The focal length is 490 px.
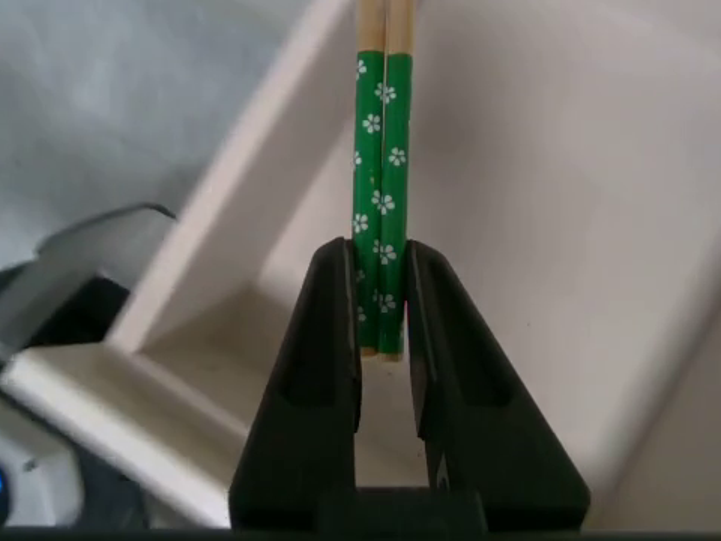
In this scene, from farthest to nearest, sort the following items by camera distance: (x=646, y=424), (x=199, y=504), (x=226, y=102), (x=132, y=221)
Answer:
(x=226, y=102), (x=132, y=221), (x=646, y=424), (x=199, y=504)

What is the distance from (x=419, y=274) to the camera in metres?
0.117

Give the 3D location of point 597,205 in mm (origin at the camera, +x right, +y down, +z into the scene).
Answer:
(196, -54, 413)

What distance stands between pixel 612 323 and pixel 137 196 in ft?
2.540

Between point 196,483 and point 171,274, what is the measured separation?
118mm

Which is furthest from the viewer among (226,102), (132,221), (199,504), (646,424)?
(226,102)

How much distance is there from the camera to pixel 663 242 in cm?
40.5

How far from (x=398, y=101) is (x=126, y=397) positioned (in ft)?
0.681

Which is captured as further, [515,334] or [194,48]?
[194,48]

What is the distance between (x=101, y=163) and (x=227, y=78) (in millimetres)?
272

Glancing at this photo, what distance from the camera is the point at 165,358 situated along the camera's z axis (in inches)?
11.70

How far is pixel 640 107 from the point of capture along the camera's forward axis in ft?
1.293

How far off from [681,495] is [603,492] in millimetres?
66

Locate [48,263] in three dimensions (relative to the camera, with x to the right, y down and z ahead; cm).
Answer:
(-38.9, -0.8, 59.6)

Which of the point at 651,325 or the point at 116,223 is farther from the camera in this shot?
the point at 116,223

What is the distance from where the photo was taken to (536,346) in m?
0.403

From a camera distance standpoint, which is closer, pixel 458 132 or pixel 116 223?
pixel 458 132

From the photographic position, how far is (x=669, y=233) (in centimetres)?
40.4

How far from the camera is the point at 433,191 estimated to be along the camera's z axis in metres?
0.424

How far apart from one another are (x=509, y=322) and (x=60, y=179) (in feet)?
2.730

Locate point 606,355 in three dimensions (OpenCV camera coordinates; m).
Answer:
(0.198, 0.068, 0.401)

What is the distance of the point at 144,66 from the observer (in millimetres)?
858

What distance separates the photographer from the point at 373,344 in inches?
4.90
